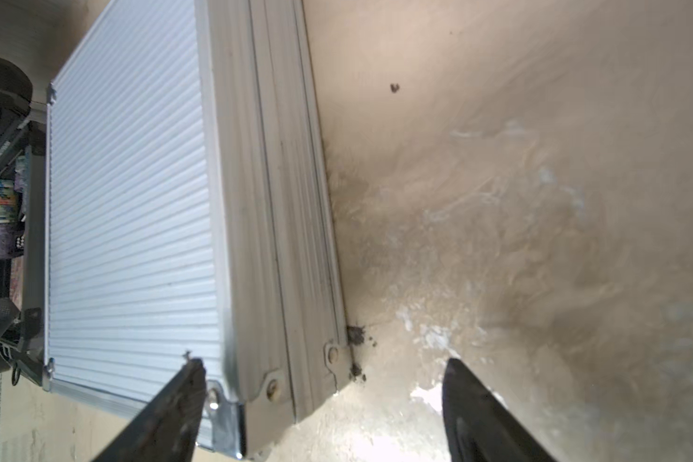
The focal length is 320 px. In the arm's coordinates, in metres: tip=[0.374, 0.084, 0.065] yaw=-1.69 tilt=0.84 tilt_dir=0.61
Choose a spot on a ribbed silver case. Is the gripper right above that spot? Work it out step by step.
Ribbed silver case: pixel (192, 264)
Where the gripper would land: (396, 341)
Offset right in the image ≈ -0.058 m
Offset up in the image ≈ 0.030 m
Image right, in the arm's axes = (cos(yaw), sin(yaw)) = (cos(-1.69), sin(-1.69)) = (-0.119, -0.993)
Image up, in the arm's axes = (-sin(yaw), cos(yaw)) = (0.993, -0.119)
Move = offset right × image right + offset up × image up = -0.058 × (-0.119, -0.993) + 0.030 × (0.993, -0.119) = (0.037, 0.054) m
Target = tip + move = (0.374, 0.084) + (0.037, 0.054) = (0.411, 0.138) m
Length of the move = √(0.037² + 0.054²) = 0.065 m
Lined up (within 0.02 m)? 0.065 ≥ 0.02, so no
